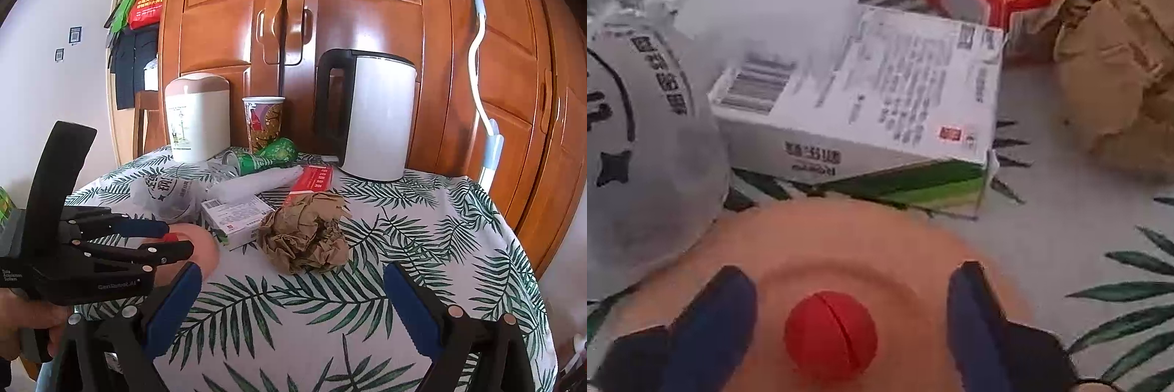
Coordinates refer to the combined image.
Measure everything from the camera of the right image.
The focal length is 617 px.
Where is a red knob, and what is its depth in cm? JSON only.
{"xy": [833, 335], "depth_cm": 11.0}
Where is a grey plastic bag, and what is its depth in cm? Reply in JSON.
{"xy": [600, 144], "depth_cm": 11.1}
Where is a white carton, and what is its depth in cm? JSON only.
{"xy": [868, 107], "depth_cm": 16.4}
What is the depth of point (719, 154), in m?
0.138
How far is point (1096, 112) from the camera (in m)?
0.154
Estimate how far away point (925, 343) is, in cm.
12.2
